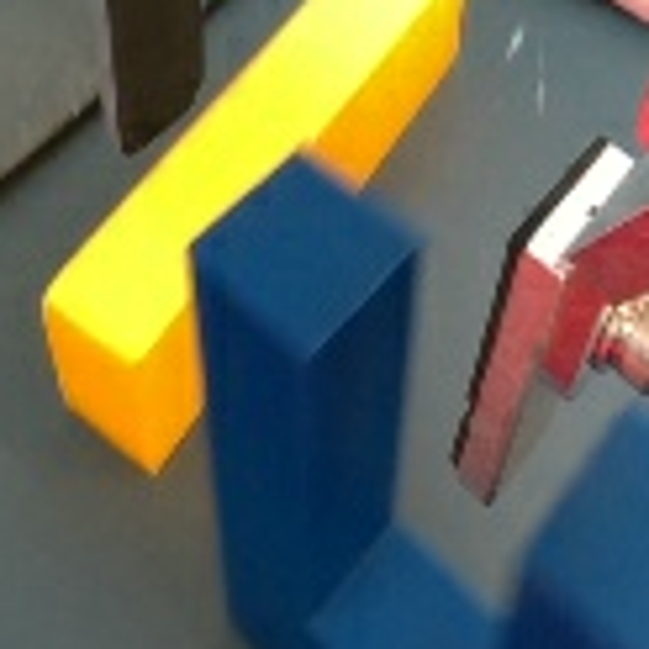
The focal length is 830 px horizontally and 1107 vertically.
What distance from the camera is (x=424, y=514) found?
23.8 cm

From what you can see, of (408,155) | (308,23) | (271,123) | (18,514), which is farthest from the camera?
(408,155)

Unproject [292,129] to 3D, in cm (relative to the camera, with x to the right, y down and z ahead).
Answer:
(-1.1, -4.7, 27.2)

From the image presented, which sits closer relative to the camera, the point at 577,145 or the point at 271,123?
the point at 271,123

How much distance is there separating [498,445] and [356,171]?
0.629 feet

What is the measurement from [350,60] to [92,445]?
0.132 meters

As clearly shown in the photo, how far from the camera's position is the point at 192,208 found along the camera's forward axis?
9.84 inches

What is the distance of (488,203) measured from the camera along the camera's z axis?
0.312 meters

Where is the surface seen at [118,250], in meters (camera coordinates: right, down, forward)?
(-0.060, -0.016, 0.239)

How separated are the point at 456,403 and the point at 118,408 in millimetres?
103

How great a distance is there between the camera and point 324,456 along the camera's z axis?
151 mm

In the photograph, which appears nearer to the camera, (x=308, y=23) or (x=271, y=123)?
(x=271, y=123)

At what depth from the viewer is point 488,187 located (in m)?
0.317

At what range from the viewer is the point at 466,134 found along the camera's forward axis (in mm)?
334

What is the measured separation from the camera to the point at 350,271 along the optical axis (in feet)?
0.472

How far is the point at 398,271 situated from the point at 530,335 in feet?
0.131

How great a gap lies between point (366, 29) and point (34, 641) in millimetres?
193

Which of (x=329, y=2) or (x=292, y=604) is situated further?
(x=329, y=2)

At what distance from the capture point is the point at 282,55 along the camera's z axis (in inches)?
11.61

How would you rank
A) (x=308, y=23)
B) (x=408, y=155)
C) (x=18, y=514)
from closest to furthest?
(x=18, y=514) → (x=308, y=23) → (x=408, y=155)

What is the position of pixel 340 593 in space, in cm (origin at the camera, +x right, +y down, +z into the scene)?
(0.3, 4.5, 18.2)

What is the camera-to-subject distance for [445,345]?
273 mm
